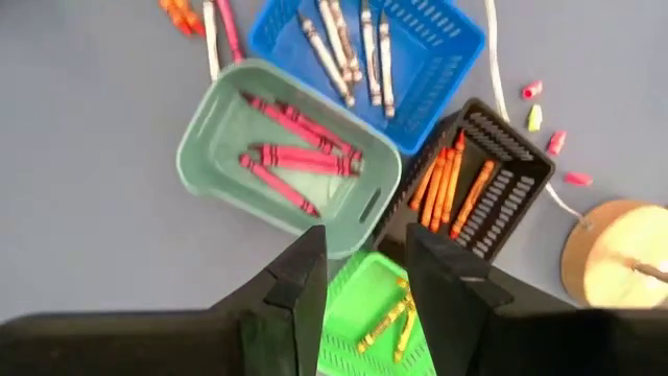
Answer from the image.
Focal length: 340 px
Operator: how far forward along the gripper's pointing direction is the green tray @ x=228, y=125 relative to the finger tips
Roughly is fine.
Robot: About 19 cm, forward only.
Operator: Looking at the image, does the green tray @ x=228, y=125 sit to the right of the end effector? True or false?
Robot: False
Operator: Please estimate how far the orange crayon @ x=485, y=172 lies ahead of the gripper tips along its pointing axis. Roughly is fine.
Robot: Still 23 cm.
Operator: Where is the pink crayon @ x=279, y=186 left-right relative to the gripper fingers, and how far? Roughly is fine.
Robot: 6 cm to the left.
Operator: In this wrist-cam shot, is the orange crayon @ x=485, y=172 right of the fingers? True or false?
Robot: True
Operator: would 40 cm of forward travel leave the gripper short of the pink crayon @ x=279, y=186
True or false?
Robot: False
